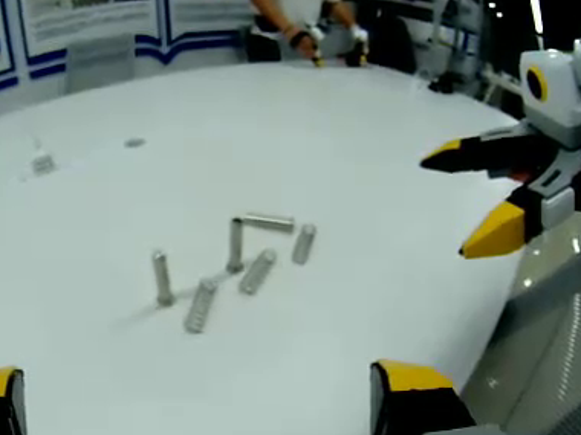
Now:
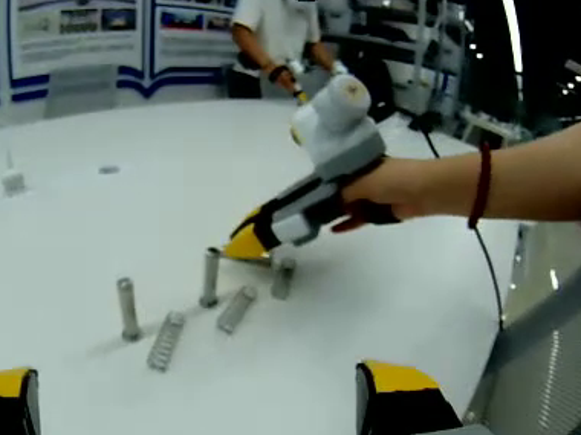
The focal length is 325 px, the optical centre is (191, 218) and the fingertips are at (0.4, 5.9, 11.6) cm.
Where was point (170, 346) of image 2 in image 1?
[204, 310]
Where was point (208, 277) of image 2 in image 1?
[233, 245]
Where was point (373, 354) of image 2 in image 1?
[391, 317]
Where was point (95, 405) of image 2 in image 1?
[135, 368]
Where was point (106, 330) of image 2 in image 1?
[140, 298]
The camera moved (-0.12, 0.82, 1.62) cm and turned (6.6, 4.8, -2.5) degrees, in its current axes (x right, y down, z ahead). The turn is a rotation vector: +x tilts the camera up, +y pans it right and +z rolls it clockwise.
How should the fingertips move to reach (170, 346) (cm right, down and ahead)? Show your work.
Match in image 1: (204, 310)
Lens distortion: small
Without the rotation = (204, 310) rotated by (-6.6, -4.8, 2.5) degrees = (172, 352)
Parallax in y = 352 - 346 = 6 px, too small to triangulate
Estimated depth ≈ 24.0 cm
Right of the camera ≈ -1.6 cm
Down from the camera ≈ 10.1 cm
Offset = (right, down, depth) - fingertips = (-1.6, 10.1, 24.0) - (0.4, 5.9, 11.6) = (-2.0, 4.2, 12.4) cm
Between the fingers? no
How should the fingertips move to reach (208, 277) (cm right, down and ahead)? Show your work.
Match in image 1: (233, 245)
Lens distortion: small
Without the rotation = (233, 245) rotated by (-6.6, -4.8, 2.5) degrees = (204, 284)
Parallax in y = 284 - 277 = 7 px, too small to triangulate
Estimated depth ≈ 26.7 cm
Right of the camera = (x - centre x) * depth / focal length = (208 - 191) * 26.7 / 325 = 1.4 cm
Down from the camera = (y - centre y) * depth / focal length = (277 - 218) * 26.7 / 325 = 4.8 cm
Offset = (right, down, depth) - fingertips = (1.4, 4.8, 26.7) - (0.4, 5.9, 11.6) = (1.0, -1.1, 15.1) cm
Between the fingers? no
